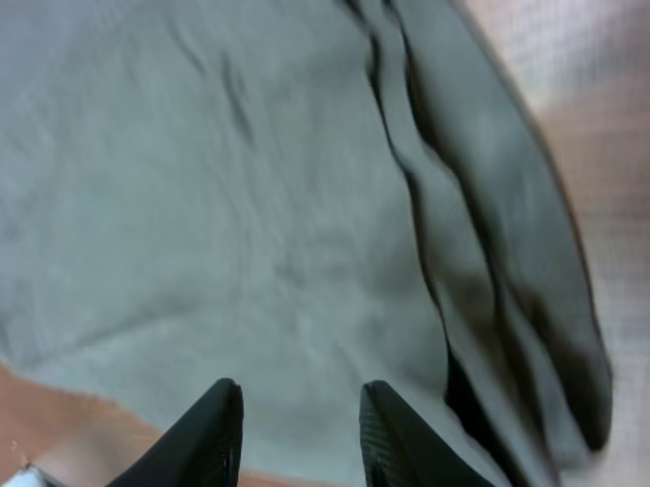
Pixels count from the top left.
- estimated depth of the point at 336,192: 17 cm
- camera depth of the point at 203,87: 18 cm
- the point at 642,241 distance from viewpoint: 13 cm
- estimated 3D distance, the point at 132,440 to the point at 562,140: 47 cm
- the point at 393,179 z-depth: 15 cm
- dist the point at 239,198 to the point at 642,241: 15 cm
